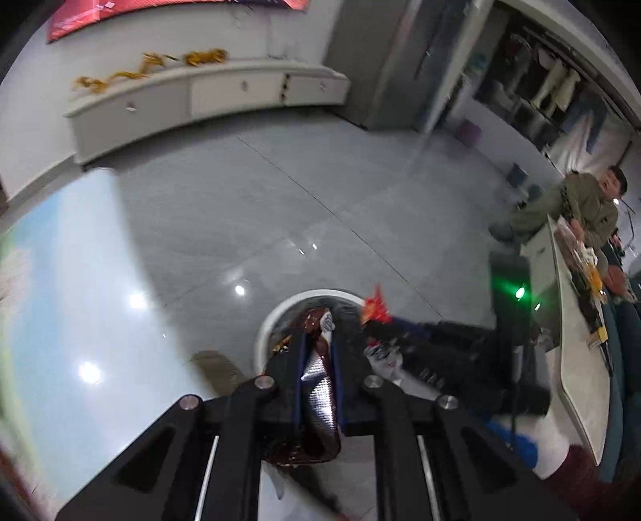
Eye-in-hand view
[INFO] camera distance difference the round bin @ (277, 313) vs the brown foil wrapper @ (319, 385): 293 millimetres
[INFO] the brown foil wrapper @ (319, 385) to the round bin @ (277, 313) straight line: 301 millimetres
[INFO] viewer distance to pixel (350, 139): 1480 millimetres
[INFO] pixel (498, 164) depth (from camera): 2671 millimetres
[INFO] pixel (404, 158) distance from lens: 1544 millimetres
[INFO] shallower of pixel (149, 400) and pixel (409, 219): Pixel (149, 400)
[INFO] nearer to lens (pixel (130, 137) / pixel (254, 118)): Pixel (130, 137)
